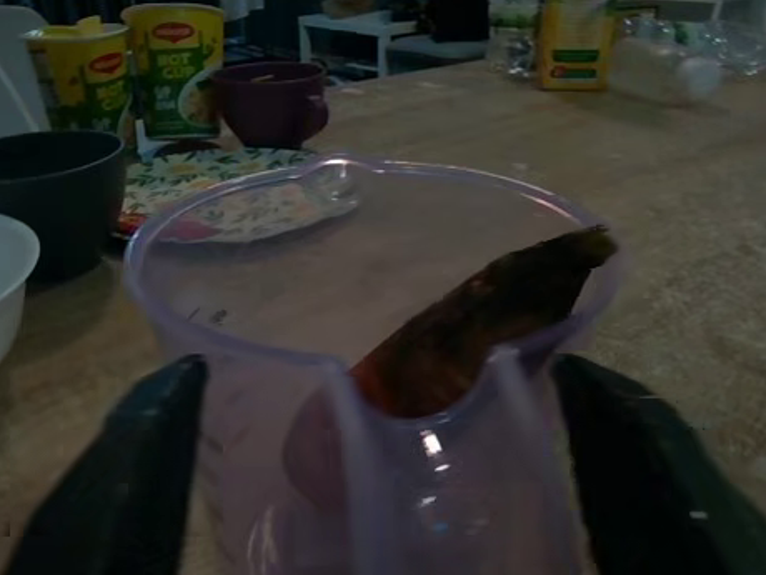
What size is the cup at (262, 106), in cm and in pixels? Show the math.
Real span ≈ 7.9 cm
Opposite edges: (222, 111), (323, 100)
Apparent span = √((323 - 222)² + (111 - 100)²) = 102 px
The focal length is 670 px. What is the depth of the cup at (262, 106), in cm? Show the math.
Distance = focal length · real span / apparent span = 670 · 7.9 / 102 = 51.9 cm
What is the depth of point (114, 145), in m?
0.36
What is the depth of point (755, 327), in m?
0.29
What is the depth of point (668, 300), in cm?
31.7
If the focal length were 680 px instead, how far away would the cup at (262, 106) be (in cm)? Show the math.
Distance = focal length · real span / apparent span = 680 · 7.9 / 102 = 52.7 cm
